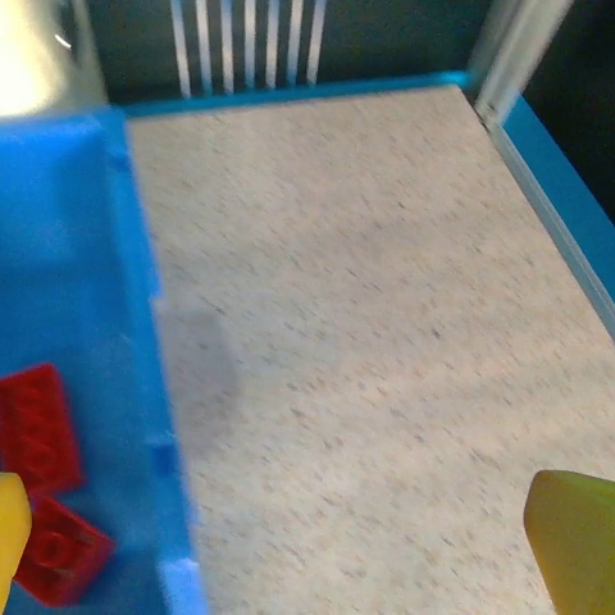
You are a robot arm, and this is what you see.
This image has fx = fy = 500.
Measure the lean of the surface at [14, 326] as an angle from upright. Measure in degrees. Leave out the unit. 86
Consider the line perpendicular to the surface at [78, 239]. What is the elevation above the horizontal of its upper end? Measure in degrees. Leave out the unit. 5
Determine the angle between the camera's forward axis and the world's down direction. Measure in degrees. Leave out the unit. 31
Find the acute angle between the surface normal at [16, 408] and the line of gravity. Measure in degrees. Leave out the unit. 4
